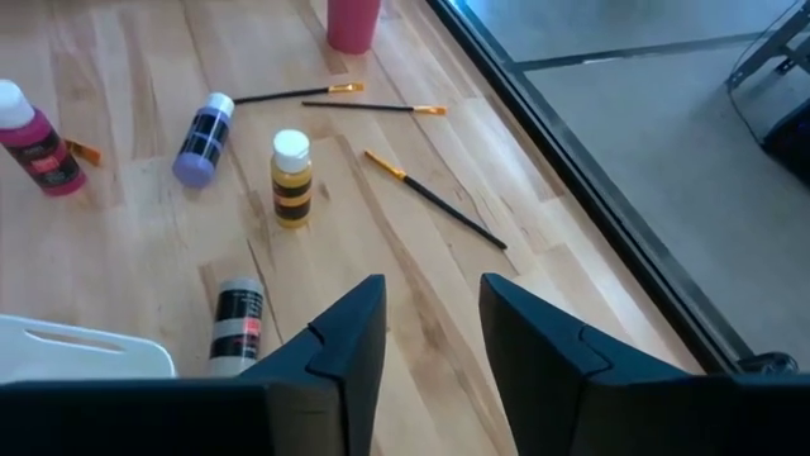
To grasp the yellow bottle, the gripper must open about 1.2 in.
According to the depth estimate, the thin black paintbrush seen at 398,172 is 17.3 in from the camera.
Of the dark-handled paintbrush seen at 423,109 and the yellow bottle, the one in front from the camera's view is the yellow bottle.
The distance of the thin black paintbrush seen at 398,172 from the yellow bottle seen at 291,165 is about 5.8 in.
